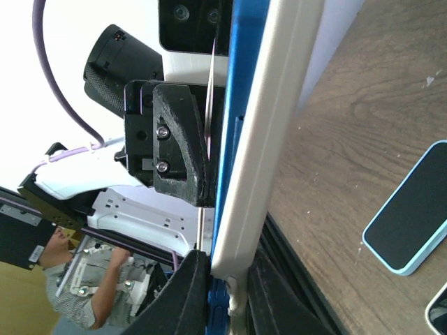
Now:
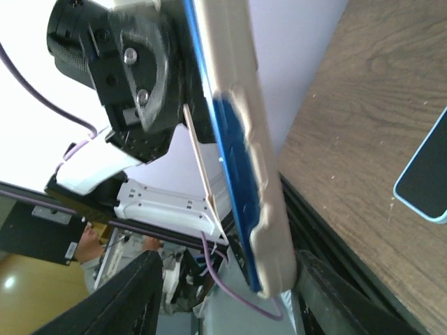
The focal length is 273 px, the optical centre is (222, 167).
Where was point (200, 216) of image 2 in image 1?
[176, 236]
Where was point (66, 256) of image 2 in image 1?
[30, 259]
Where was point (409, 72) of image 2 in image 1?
[387, 124]
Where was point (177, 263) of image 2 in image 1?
[147, 275]
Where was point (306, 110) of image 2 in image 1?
[291, 141]
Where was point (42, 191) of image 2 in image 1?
[13, 190]
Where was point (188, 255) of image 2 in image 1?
[159, 269]
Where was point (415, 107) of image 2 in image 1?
[389, 157]
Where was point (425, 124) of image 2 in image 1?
[397, 176]
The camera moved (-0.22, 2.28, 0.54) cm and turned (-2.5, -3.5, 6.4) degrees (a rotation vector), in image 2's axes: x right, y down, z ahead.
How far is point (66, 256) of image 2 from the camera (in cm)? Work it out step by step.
Match in image 1: (30, 259)
Lens distortion: small
With the camera's turn undone = (30, 259) rotated by (2.5, 3.5, -6.4) degrees = (66, 261)
Parallax in y = 261 - 256 = 5 px, too small to triangulate
Depth by eye: about 90.8 cm
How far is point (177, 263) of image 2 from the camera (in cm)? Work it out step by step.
Match in image 1: (147, 275)
Lens distortion: small
With the camera's turn undone = (147, 275) rotated by (2.5, 3.5, -6.4) degrees = (177, 267)
Parallax in y = 267 - 263 = 4 px, too small to triangulate
Depth by eye: about 152.2 cm
